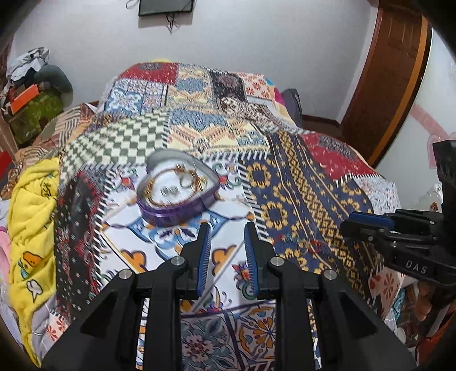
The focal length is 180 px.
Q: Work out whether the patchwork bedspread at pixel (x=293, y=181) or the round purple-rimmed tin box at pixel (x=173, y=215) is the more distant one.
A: The more distant is the patchwork bedspread.
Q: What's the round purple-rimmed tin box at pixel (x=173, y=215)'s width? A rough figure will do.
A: I'd put it at 91mm.
